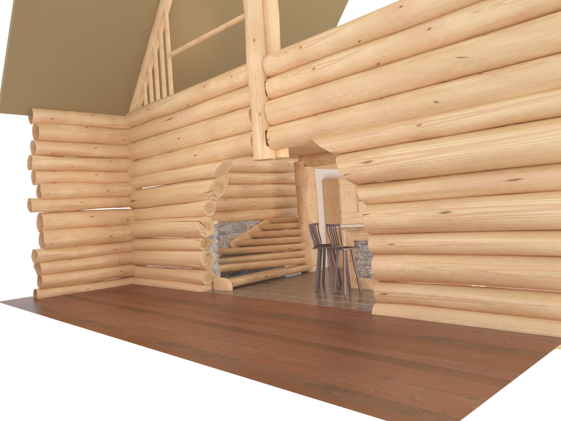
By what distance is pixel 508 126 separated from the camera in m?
5.91

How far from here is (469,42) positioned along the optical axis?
6136mm

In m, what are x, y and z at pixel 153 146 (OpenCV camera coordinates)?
(-3.05, -1.55, 11.68)

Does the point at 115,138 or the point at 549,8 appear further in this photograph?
the point at 115,138

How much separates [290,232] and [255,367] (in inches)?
311

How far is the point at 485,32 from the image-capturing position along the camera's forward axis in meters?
6.13

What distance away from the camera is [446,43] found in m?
6.49

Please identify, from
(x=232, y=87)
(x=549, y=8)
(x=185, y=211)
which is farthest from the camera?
(x=185, y=211)

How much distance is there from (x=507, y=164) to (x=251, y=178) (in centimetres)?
813

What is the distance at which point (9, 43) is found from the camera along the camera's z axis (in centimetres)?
1009

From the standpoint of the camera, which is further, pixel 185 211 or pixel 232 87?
pixel 185 211

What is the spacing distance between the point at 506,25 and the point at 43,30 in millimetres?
9071

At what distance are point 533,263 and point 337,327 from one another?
99.8 inches

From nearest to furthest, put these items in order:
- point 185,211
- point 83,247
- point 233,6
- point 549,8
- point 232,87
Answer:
point 549,8, point 232,87, point 185,211, point 83,247, point 233,6

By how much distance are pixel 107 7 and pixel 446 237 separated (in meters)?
8.89

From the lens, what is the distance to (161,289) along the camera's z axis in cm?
1134

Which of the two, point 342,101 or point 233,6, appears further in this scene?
point 233,6

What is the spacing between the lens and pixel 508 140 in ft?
18.9

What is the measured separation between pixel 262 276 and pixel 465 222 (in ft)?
19.4

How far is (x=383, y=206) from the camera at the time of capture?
7.15m

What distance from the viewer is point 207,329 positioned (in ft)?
22.9

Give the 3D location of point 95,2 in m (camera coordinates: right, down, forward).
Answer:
(-4.04, -4.52, 10.57)

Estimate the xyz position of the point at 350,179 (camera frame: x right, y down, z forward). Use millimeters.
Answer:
(1088, -478, 7509)
